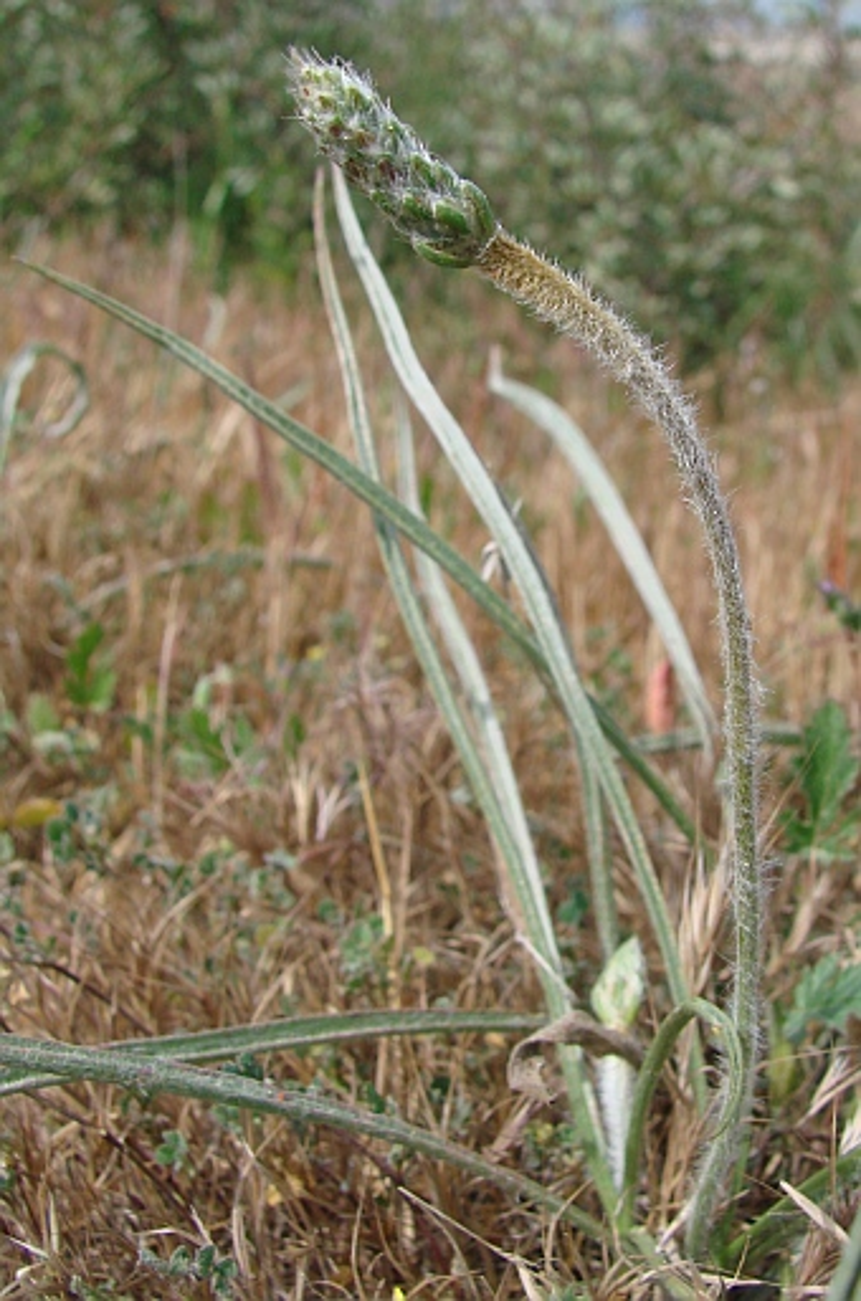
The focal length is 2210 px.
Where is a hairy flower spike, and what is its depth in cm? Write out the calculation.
Pixel: (391, 163)
Opposite edges: (289, 51), (479, 259)
Size in pixels = sqrt((479 - 289)^2 + (259 - 51)^2) = 282 px
True size ≈ 2.9 cm
Depth = focal length * true size / size in pixels = 2210 * 2.9 / 282 = 22.7 cm
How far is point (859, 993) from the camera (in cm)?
30.8
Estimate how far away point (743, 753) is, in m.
0.263
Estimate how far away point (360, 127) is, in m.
0.227
